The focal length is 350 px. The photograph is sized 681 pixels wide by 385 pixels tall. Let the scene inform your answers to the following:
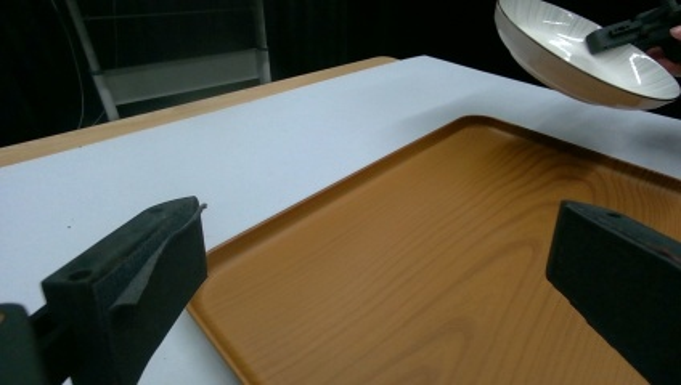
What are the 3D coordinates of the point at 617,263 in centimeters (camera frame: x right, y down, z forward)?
(5.6, 1.4, 7.0)

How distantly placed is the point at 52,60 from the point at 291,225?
166.1 cm

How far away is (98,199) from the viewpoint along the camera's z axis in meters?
0.288

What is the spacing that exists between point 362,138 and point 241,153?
0.132 metres

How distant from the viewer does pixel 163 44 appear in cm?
155.8

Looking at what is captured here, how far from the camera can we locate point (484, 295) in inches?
8.57

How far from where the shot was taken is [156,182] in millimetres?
310

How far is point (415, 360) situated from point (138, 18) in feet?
5.835

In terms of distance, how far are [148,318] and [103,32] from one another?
1789 millimetres

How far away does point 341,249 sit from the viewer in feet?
0.811

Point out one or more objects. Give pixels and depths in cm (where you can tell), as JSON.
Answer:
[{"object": "plate", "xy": [564, 55]}, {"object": "tray", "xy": [434, 265], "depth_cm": 23.7}]

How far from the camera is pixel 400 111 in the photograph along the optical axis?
458 millimetres

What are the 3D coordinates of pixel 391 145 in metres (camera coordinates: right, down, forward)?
(0.055, -0.052, 0.383)

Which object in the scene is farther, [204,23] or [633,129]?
[204,23]

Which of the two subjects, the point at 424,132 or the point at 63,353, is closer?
the point at 63,353

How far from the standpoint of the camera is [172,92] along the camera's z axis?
1.637 metres

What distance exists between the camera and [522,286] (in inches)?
8.82

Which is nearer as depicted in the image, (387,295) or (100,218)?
(387,295)
